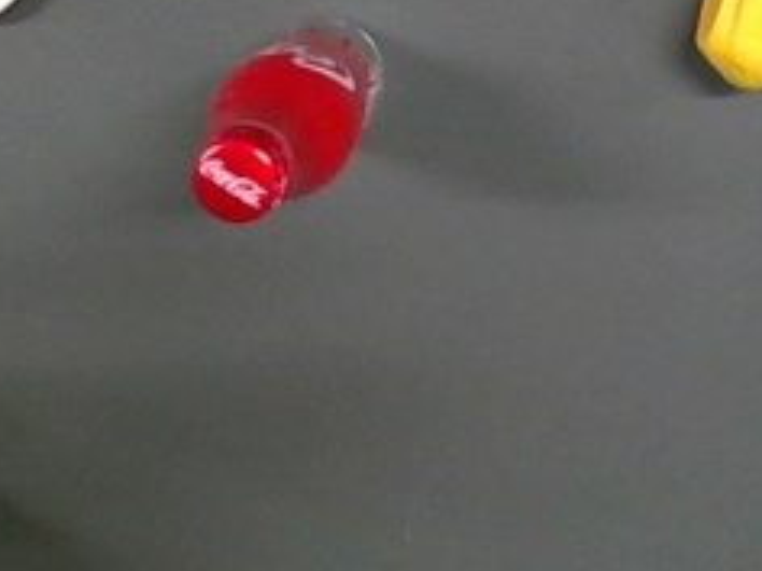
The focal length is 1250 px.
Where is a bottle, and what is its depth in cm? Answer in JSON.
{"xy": [295, 101], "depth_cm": 40.9}
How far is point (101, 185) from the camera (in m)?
0.56
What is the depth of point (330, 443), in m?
0.58
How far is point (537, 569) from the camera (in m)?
0.60
